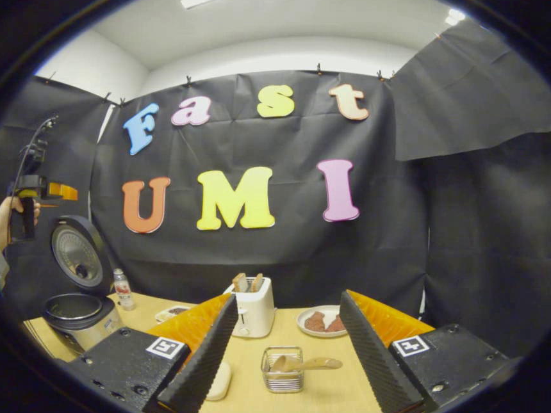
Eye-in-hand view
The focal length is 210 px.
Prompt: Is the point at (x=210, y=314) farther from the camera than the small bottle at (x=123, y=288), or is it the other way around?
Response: The farther one is the small bottle at (x=123, y=288).

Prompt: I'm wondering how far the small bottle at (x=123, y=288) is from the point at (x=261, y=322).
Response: Approximately 55.2 cm.

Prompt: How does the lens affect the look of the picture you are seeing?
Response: It is a wide fisheye view, with curved distortion and dark rounded corners.

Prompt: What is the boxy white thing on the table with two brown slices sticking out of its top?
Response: It is a toaster with slices of bread in it.

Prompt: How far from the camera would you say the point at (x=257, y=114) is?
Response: The point at (x=257, y=114) sits about 96.3 cm away.

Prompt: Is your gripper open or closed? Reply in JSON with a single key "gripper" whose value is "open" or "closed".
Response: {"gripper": "open"}

